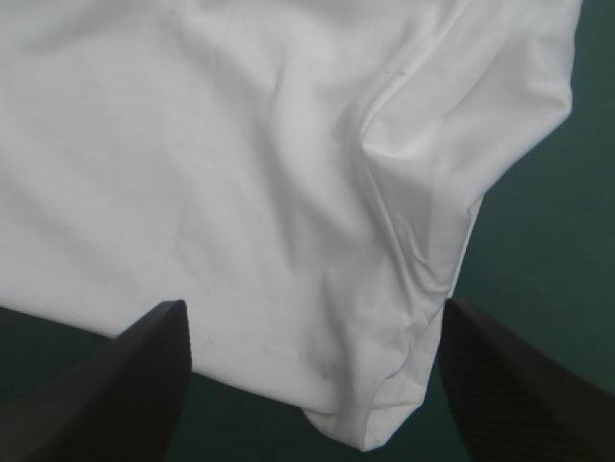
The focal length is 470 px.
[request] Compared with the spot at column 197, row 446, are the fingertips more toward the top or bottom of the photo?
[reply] top
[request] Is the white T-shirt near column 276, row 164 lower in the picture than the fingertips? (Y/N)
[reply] N
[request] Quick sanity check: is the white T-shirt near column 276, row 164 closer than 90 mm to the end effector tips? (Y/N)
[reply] N
